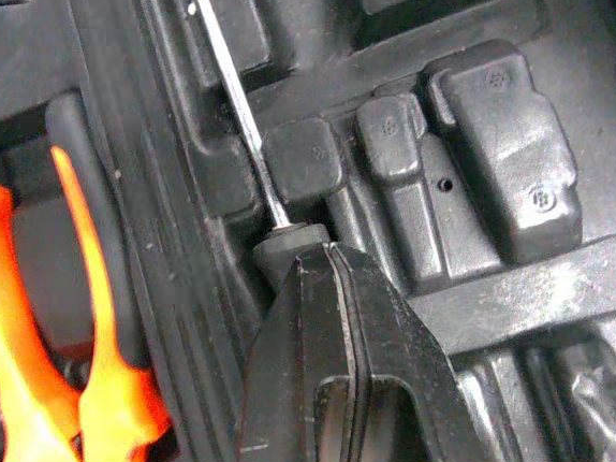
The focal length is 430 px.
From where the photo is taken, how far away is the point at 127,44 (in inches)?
4.43

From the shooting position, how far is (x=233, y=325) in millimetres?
103

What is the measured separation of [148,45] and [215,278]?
6.5cm

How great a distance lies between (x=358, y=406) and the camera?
61 mm

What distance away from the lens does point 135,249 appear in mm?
107

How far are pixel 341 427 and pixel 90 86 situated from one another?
0.104 m

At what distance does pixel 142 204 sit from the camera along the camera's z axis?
108 millimetres

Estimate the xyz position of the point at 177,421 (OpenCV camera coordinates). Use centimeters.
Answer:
(-3.3, 4.8, 10.4)

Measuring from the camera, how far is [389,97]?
10.8cm

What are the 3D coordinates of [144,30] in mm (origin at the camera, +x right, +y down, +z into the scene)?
(-44, -54, 113)

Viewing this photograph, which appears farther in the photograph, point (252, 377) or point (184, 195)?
point (184, 195)

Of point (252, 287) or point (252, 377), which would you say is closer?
point (252, 377)

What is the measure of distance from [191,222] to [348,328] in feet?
0.186

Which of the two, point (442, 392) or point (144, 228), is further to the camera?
point (144, 228)

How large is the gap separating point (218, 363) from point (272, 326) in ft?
0.123

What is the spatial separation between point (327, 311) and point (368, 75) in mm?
77

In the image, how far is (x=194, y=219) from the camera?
0.351 feet

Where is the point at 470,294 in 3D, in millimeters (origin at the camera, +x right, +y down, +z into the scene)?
(39, 15, 103)

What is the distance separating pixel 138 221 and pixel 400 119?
0.232 feet

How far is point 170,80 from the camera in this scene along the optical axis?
0.370ft

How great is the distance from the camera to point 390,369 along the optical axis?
6.1cm
